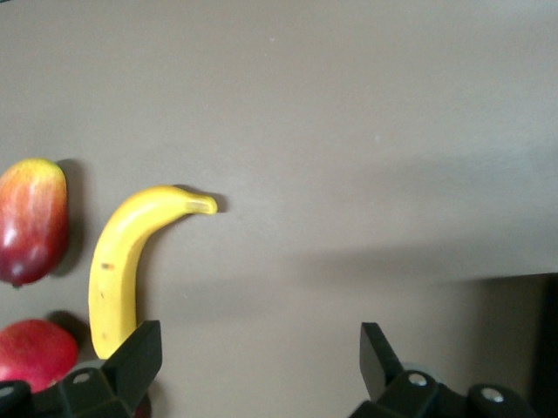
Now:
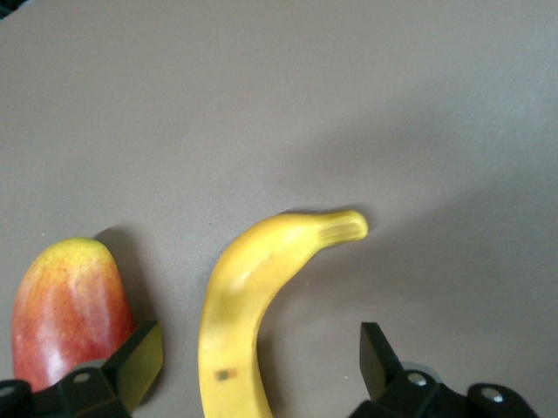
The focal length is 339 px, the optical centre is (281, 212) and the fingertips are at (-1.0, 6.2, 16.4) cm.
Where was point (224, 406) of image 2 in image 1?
[101, 283]
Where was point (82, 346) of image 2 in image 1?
[28, 224]
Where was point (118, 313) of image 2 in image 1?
[57, 213]
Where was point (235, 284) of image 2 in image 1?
[127, 218]
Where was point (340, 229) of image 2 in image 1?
[197, 205]
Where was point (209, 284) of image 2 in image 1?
[114, 213]
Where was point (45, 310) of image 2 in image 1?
[12, 197]
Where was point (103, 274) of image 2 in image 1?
[54, 187]
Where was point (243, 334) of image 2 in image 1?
[124, 248]
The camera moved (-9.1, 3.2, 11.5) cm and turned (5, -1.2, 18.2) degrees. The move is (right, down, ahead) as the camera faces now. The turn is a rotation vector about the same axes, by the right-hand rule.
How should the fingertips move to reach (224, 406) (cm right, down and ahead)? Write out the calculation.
Same point in image 1: (101, 283)
Lens distortion: small
Corrected for the turn = (101, 283) rotated by (-5, 1.2, -18.2) degrees = (141, 366)
Parallax in x = 141 - 224 = -83 px
Pixels from centre = 141 - 281 = -140 px
Depth = (focal length · move right - pixels from centre · move ahead) / parallax = (339 · (-9.1) - (-140) · 11.5) / (-83) = (-3084.9 - (-1610)) / (-83) = -1474.9 / (-83) = 17.8 cm
Right of the camera = (x - centre x) · depth / focal length = (224 - 281) · 17.8 / 339 = -3.0 cm
Down from the camera = (y - centre y) · depth / focal length = (406 - 212) · 17.8 / 339 = 10.2 cm
From the fingertips = (right, down, depth) - fingertips = (-3.0, 10.2, 17.8) - (-1.0, 6.2, 16.4) = (-2.0, 4.0, 1.4) cm
If I closed now, would that point be between the fingertips? no
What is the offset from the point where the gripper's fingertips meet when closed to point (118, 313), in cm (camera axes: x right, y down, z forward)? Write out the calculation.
Same point in image 1: (57, 213)
Lens distortion: small
Corrected for the turn = (57, 213) rotated by (-5, 1.2, -18.2) degrees = (80, 311)
Parallax in x = 80 - 118 = -38 px
Pixels from centre = 80 - 281 = -201 px
Depth = (focal length · move right - pixels from centre · move ahead) / parallax = (339 · (-9.1) - (-201) · 11.5) / (-38) = (-3084.9 - (-2311.5)) / (-38) = -773.4 / (-38) = 20.4 cm
Right of the camera = (x - centre x) · depth / focal length = (118 - 281) · 20.4 / 339 = -9.8 cm
Down from the camera = (y - centre y) · depth / focal length = (313 - 212) · 20.4 / 339 = 6.1 cm
From the fingertips = (right, down, depth) - fingertips = (-9.8, 6.1, 20.4) - (-1.0, 6.2, 16.4) = (-8.8, -0.1, 4.0) cm
If I closed now, would that point be between the fingertips? no
